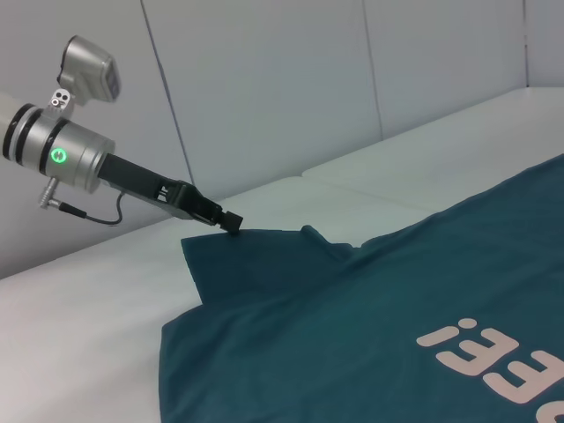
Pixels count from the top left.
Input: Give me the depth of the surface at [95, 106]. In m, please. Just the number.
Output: 0.789
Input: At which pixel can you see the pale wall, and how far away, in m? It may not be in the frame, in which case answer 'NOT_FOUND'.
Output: [291, 79], 0.929 m
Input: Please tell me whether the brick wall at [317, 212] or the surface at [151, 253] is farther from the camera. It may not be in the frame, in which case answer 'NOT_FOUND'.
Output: NOT_FOUND
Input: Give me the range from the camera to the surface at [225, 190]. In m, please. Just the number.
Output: 0.916
